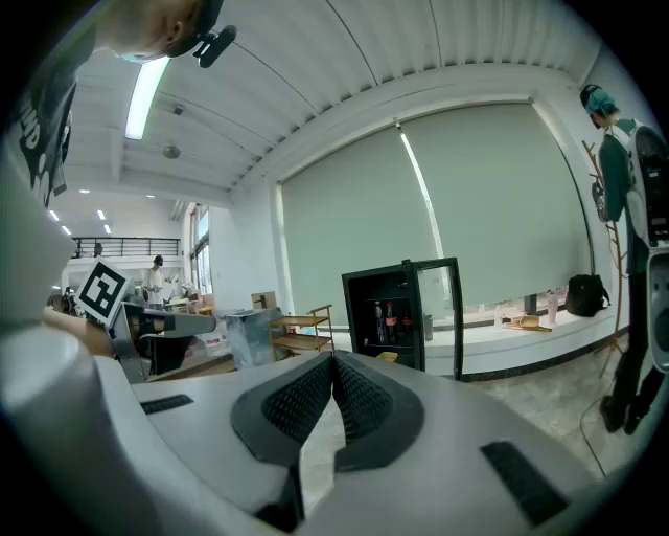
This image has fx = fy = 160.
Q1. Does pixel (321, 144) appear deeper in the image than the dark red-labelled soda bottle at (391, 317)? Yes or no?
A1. yes

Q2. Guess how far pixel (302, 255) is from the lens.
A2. It's about 6.3ft away.

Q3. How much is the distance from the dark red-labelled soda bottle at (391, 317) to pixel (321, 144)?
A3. It comes to 6.6ft.

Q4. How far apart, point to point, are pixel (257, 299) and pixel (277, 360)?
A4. Best guess: 2.7ft.

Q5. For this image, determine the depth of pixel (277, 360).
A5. 5.4ft or so.

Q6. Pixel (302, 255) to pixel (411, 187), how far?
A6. Roughly 4.6ft.

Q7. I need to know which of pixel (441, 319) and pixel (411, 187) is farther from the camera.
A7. Pixel (411, 187) sits farther back.

